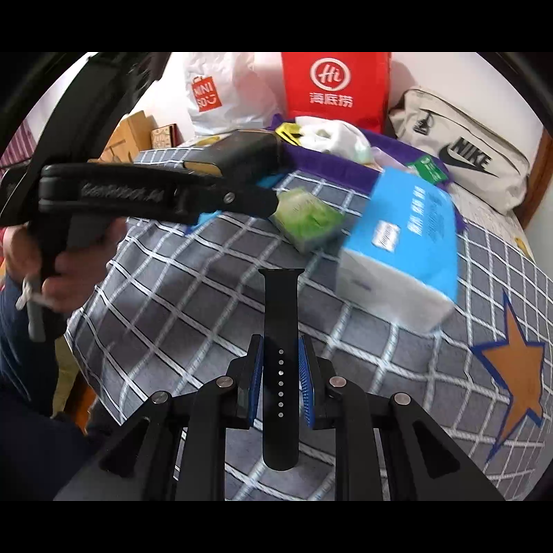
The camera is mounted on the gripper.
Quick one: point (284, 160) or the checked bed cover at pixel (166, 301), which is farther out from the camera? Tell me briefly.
Point (284, 160), by depth.

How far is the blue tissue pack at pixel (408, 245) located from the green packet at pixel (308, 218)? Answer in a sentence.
My estimate is 10.3 cm.

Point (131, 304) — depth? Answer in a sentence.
I'd say 17.8 cm.

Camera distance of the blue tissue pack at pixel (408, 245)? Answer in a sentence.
It's 12.2 cm away.

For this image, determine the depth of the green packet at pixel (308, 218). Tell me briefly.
19.7 cm from the camera.

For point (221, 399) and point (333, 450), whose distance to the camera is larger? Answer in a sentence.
The more distant is point (333, 450).

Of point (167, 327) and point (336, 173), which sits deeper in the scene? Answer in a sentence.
My answer is point (336, 173).

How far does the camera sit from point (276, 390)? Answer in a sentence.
I'd say 10.8 cm.

